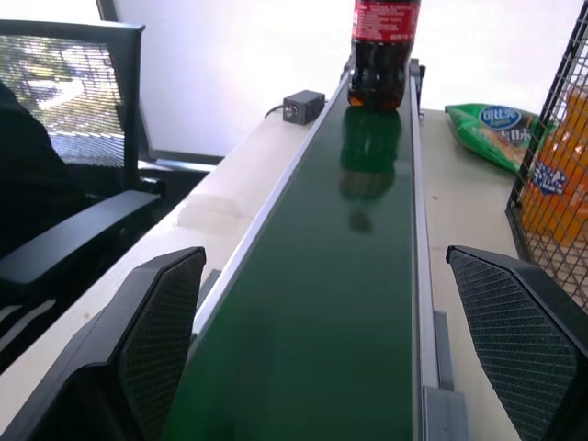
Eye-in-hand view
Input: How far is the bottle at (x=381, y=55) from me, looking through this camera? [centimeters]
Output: 33.5 cm
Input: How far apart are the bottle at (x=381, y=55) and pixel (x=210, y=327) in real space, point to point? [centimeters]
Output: 29.9 cm
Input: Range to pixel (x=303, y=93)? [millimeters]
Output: 565 mm
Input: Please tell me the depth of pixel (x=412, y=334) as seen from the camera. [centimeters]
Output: 13.9 cm
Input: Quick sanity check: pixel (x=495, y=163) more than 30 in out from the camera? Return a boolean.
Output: false
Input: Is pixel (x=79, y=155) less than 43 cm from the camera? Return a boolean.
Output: false
